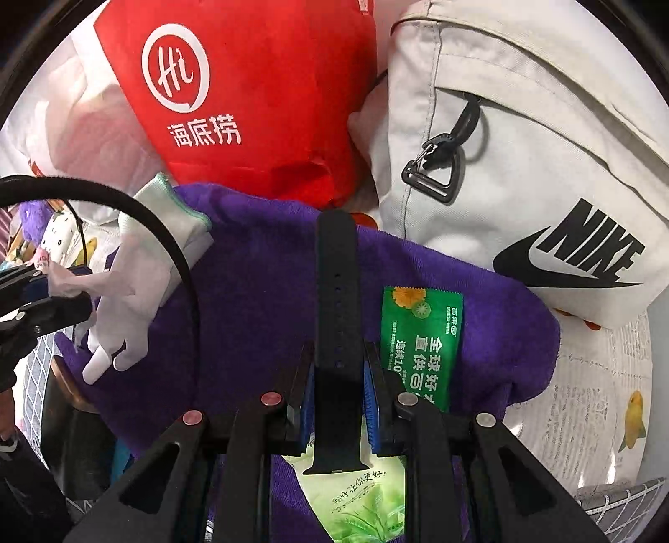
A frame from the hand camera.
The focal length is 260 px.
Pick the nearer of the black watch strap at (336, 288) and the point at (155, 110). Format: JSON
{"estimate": "black watch strap at (336, 288)"}
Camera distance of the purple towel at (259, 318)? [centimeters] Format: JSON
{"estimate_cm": 17.6}
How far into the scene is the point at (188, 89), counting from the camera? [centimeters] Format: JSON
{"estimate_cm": 12.2}
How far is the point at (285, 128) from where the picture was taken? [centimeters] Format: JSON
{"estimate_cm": 14.2}
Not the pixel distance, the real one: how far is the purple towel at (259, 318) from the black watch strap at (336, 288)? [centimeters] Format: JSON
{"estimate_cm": 8.8}
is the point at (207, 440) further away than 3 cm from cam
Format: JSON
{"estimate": true}
